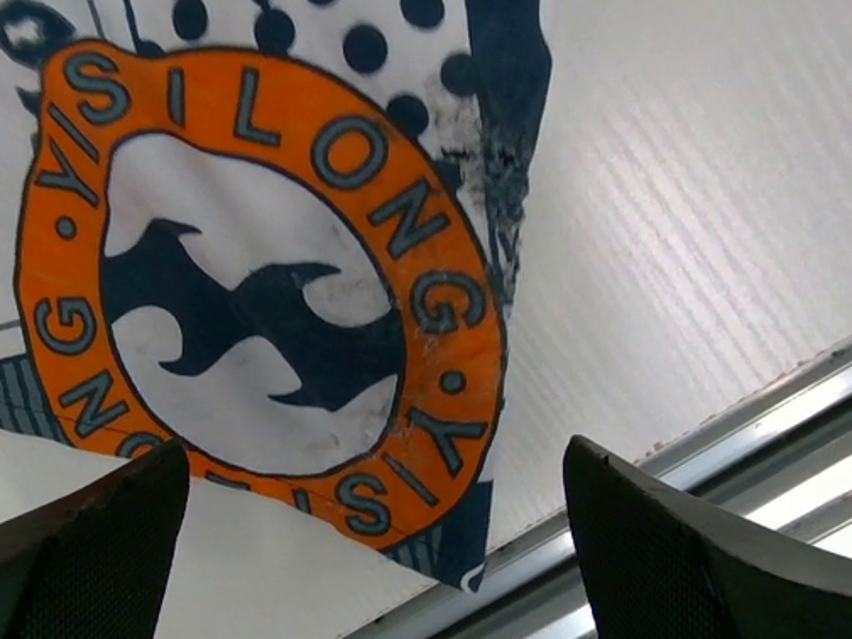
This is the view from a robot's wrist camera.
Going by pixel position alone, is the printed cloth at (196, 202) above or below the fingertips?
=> above
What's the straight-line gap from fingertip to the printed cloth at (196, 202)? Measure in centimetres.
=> 8.8
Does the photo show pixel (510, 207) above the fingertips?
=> yes
